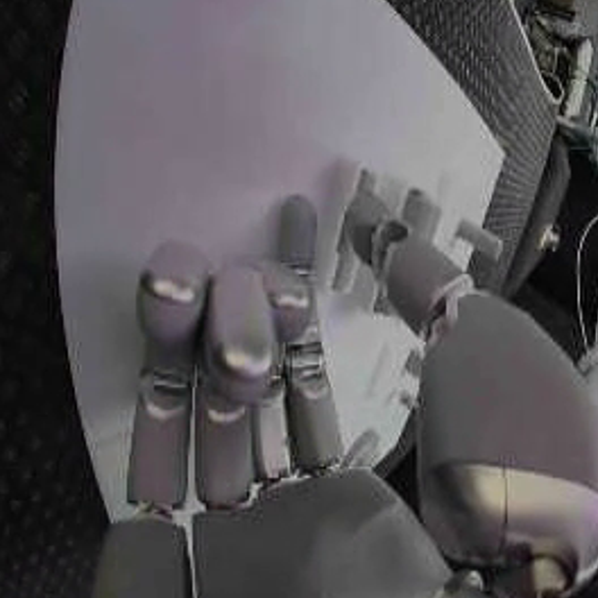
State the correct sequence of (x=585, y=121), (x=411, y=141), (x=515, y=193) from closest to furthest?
(x=411, y=141) < (x=515, y=193) < (x=585, y=121)

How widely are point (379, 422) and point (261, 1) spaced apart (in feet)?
1.08

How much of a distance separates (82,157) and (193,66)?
39 millimetres

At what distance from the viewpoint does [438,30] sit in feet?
0.47

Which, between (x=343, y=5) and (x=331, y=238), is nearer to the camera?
(x=343, y=5)

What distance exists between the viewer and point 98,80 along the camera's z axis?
0.219ft

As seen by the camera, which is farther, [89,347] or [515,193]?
[515,193]

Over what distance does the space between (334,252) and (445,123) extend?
114 mm

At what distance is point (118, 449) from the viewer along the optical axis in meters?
0.12

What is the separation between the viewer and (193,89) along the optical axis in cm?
8.5

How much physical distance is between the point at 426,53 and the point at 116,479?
0.789ft

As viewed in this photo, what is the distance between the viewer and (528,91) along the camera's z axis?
0.28 metres

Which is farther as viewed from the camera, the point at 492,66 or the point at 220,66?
the point at 492,66

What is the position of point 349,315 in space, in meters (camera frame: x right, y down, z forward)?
(0.033, 0.009, 0.194)

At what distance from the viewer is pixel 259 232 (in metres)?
0.12

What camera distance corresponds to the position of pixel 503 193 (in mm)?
345

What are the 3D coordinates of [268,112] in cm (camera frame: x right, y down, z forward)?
(-1.3, -5.5, 10.5)

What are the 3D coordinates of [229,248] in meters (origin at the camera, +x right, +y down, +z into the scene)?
(-0.027, -0.016, 0.119)

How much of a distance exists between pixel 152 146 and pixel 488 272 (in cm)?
49.8

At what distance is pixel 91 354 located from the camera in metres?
0.10

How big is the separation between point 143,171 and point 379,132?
11.4 centimetres

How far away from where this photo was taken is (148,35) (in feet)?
0.23

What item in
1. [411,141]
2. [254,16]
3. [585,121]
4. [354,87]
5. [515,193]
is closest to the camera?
[254,16]
